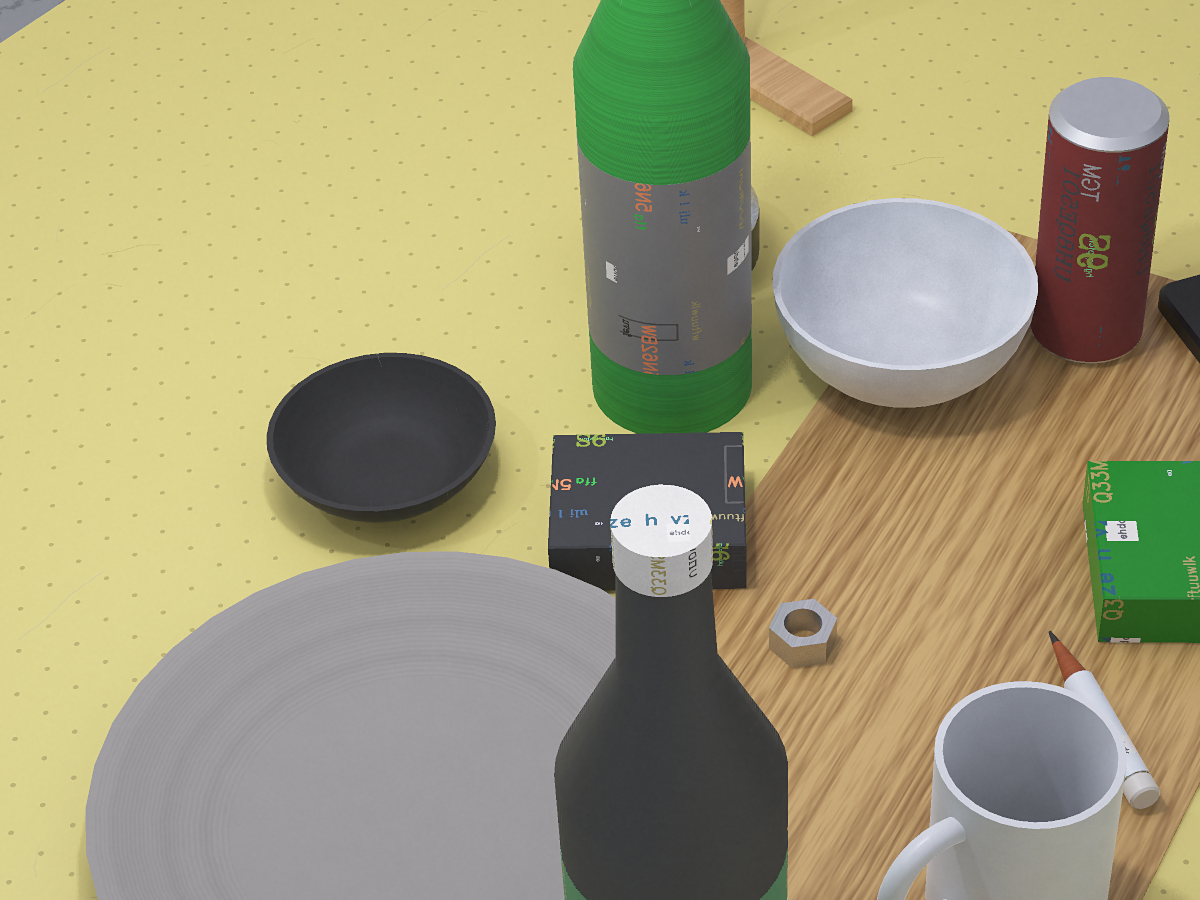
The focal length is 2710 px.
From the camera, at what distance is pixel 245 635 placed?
1.16 metres

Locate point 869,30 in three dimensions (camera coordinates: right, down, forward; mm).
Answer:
(148, -230, 1486)

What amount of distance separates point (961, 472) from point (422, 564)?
252mm

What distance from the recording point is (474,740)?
1.13 m

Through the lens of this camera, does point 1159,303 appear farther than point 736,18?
No

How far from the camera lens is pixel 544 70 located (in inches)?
57.96

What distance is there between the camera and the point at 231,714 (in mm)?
1135

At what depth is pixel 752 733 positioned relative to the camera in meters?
0.85

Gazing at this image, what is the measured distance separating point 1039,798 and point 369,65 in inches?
24.39

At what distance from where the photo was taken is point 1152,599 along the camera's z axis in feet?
3.73

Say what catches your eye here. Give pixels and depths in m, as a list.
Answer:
- box (632,466): 1.205 m

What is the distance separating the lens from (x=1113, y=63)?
4.771ft

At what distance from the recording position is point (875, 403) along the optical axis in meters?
1.25

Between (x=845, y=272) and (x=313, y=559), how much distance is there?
0.29 meters

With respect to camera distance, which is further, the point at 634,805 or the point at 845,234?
the point at 845,234

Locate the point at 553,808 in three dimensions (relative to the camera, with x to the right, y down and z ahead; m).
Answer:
(-0.019, 0.146, 1.099)

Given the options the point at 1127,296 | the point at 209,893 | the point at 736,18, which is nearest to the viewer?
the point at 209,893

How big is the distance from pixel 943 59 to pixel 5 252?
0.51m
